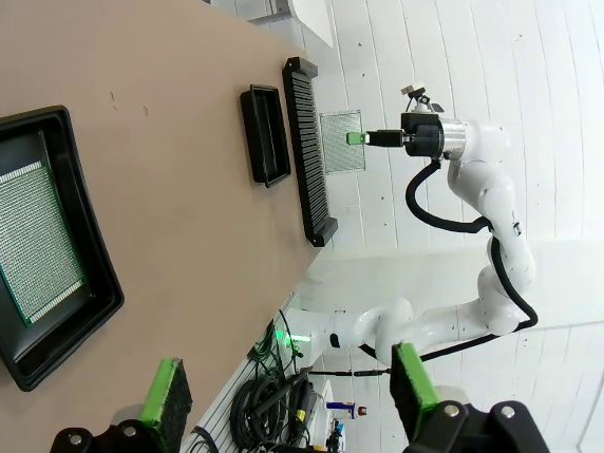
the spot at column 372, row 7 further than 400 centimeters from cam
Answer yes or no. No.
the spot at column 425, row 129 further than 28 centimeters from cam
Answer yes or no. Yes.
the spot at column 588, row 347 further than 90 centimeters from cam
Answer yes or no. Yes.
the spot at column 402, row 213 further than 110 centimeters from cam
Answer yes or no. Yes.
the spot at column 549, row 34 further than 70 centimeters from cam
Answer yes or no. Yes.
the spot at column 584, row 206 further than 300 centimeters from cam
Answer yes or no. No.
